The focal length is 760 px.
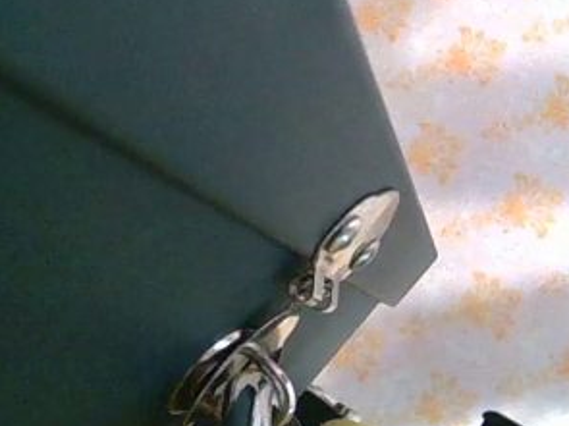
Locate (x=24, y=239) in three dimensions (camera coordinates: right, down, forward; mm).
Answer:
(-21, 2, 60)

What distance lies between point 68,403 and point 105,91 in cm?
3.6

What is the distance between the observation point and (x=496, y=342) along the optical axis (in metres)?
0.649

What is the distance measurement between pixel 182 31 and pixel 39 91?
0.013 m

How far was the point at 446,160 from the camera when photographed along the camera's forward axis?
2.222ft

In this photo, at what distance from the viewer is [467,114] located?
67.8 centimetres

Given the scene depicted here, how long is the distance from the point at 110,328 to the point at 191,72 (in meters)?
0.028

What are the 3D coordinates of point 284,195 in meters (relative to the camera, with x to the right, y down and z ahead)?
(0.000, -0.002, 0.086)

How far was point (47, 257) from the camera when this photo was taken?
6.3cm

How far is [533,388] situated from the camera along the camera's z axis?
63.8 centimetres

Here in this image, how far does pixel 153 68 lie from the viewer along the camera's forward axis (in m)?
0.060

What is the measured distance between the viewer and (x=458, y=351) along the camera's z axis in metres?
0.655

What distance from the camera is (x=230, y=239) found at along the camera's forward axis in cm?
8.4

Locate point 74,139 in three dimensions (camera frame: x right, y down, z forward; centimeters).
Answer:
(-1.6, -0.6, 5.8)

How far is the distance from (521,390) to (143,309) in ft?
2.025

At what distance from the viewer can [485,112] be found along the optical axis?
26.57 inches

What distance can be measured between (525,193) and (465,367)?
0.518 ft
